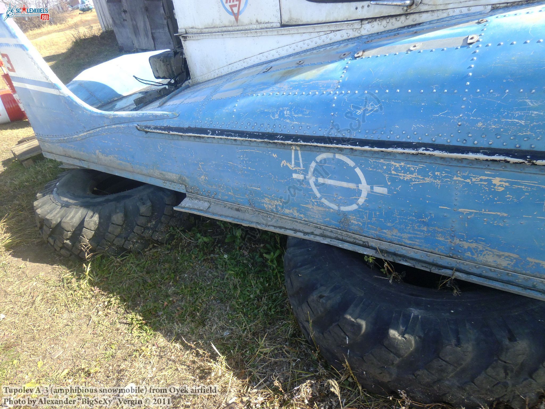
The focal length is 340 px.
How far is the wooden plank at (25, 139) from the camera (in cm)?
605.5
